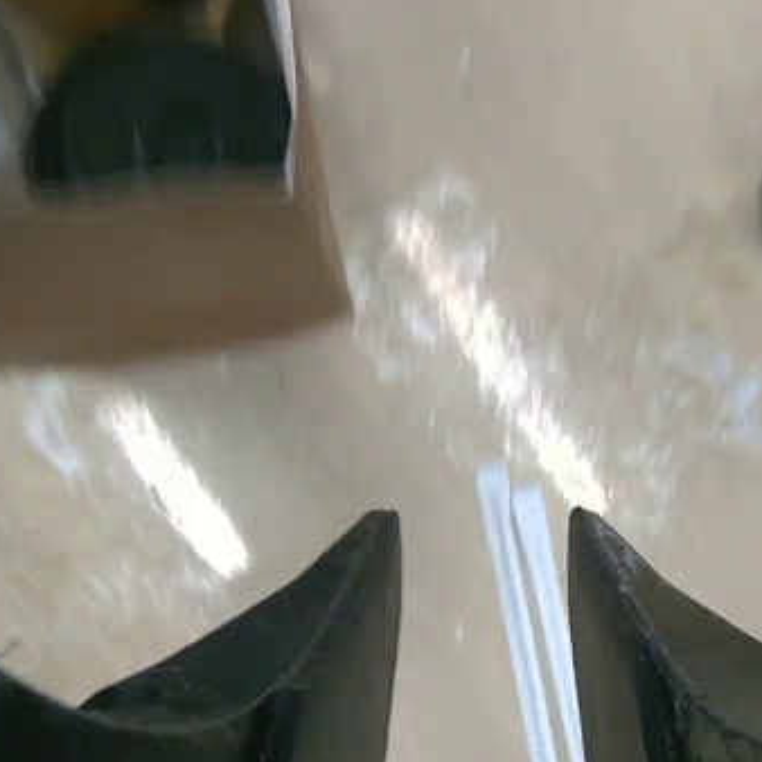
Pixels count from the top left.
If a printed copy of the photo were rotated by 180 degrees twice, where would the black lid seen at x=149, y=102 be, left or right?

left

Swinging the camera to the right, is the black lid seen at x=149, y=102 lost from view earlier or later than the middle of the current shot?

earlier

